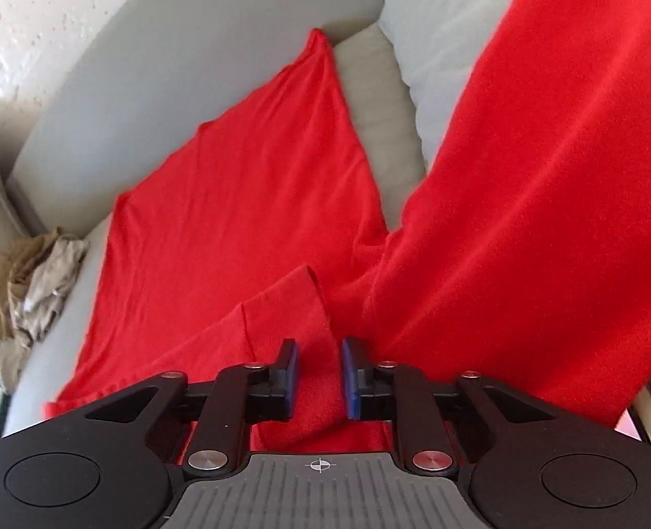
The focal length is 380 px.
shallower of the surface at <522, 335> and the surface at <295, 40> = surface at <522, 335>
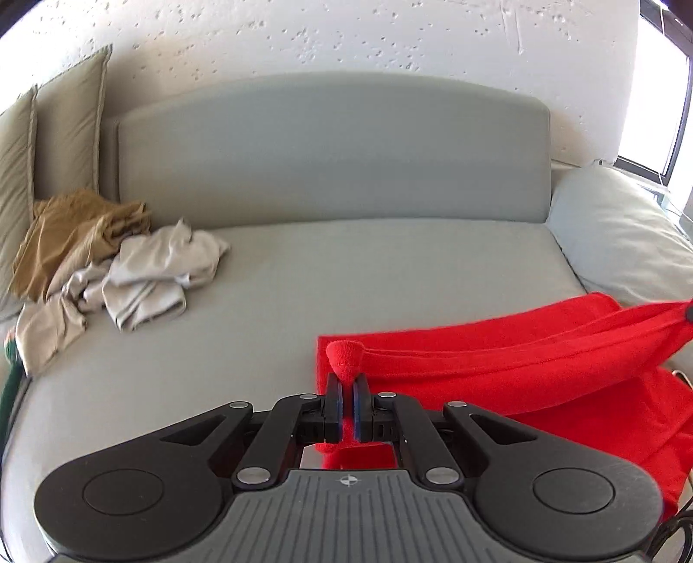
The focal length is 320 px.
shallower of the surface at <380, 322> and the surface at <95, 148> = surface at <380, 322>
